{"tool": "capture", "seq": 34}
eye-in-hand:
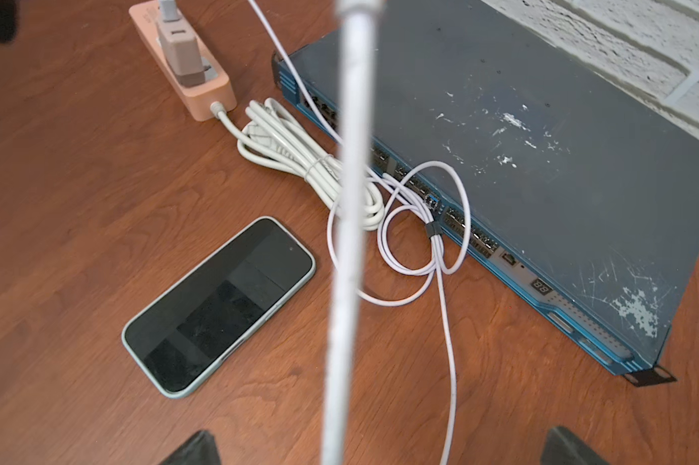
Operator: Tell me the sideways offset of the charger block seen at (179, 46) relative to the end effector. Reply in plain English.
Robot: Close to 7.5 inches left.
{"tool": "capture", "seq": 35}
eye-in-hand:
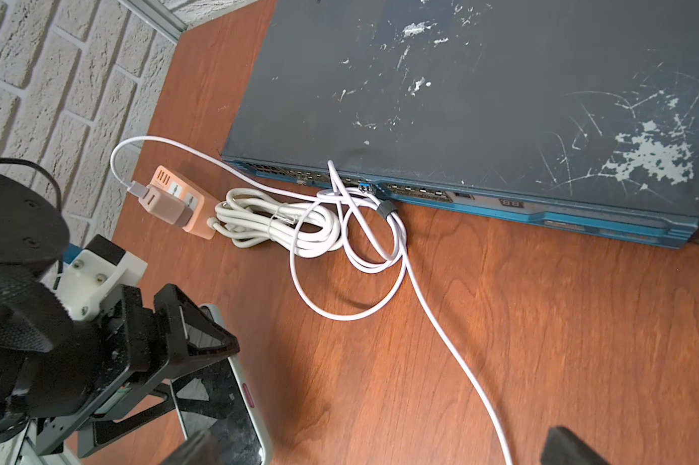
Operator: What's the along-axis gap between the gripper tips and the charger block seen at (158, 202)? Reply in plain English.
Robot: Approximately 12.5 inches.
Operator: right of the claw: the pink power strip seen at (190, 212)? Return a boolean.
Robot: false
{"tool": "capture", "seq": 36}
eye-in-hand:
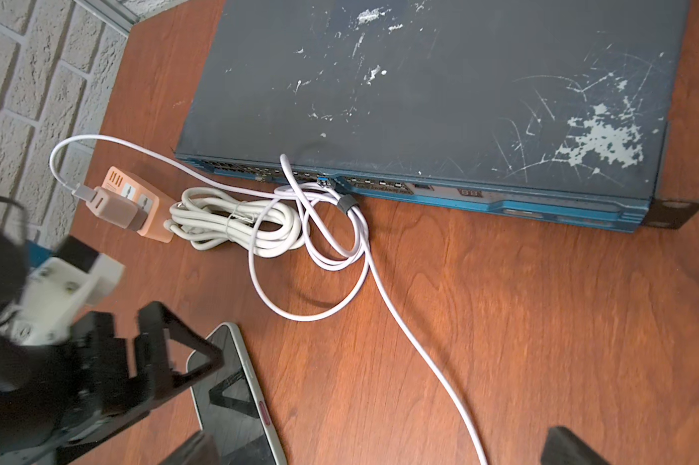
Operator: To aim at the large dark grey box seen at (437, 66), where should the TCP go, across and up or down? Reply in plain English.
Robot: Shift 1.5 inches right and 3.7 inches up.
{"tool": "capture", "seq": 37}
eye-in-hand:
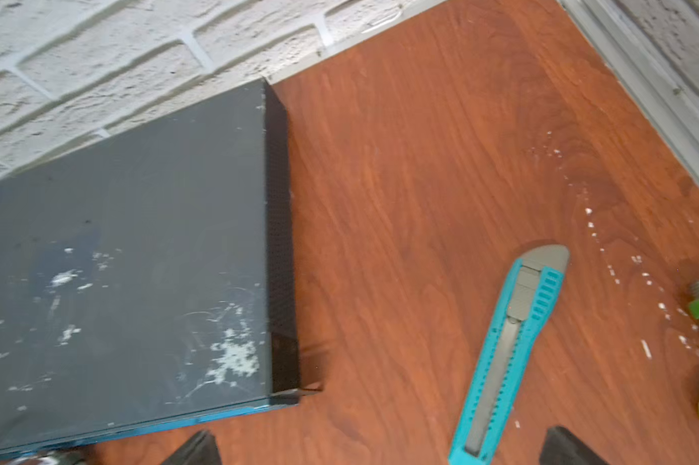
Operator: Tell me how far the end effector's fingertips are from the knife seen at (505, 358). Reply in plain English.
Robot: roughly 6.2 inches
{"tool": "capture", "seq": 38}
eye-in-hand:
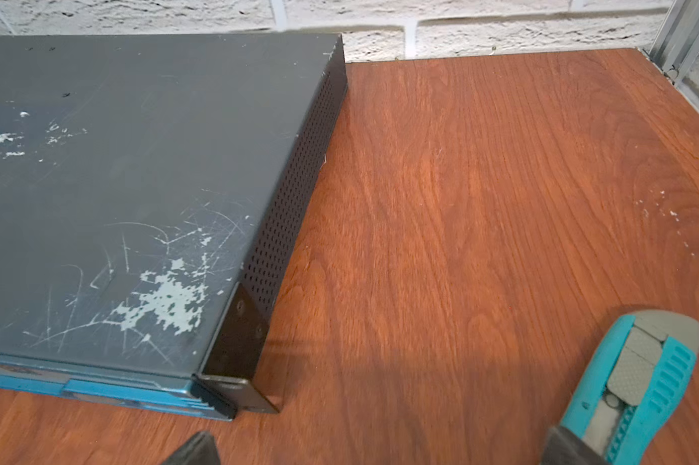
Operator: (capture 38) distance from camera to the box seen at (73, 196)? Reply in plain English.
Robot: 7.7 inches, roughly.
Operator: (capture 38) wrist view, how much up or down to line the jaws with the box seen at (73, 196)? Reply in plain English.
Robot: The box seen at (73, 196) is 1.2 inches up.
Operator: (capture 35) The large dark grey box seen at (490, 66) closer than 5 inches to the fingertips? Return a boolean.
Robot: false
